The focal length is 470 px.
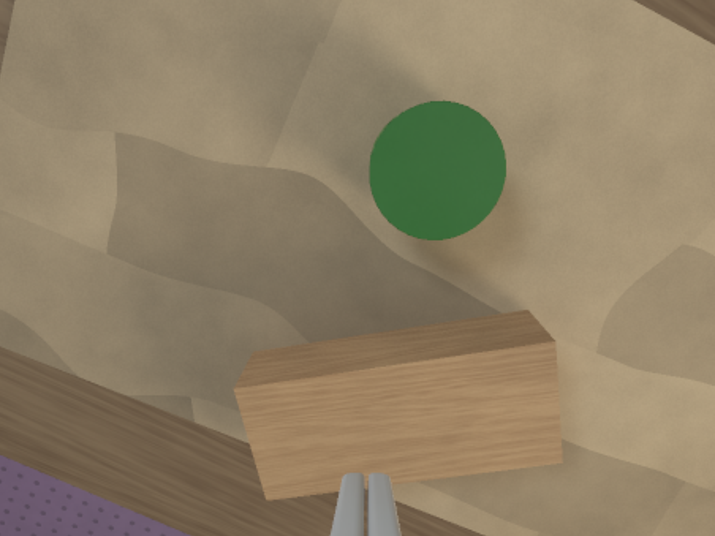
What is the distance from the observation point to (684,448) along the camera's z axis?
212mm

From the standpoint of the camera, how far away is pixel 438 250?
18.9 cm

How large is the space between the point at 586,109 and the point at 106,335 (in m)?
0.215

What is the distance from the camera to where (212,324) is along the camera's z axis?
20.1 centimetres

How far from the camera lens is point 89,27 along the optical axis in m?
0.169

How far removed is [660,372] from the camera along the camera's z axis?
0.660ft

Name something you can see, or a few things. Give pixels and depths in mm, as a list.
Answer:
- cylinder (437, 169): 151 mm
- block (404, 405): 174 mm

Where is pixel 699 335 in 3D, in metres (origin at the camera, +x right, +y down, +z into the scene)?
(0.145, 0.029, 0.196)

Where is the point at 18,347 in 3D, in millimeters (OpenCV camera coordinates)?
(-150, 35, 206)

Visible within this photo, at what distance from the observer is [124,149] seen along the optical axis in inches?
7.11

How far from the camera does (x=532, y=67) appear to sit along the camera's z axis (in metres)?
0.169

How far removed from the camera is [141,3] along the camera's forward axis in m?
0.166
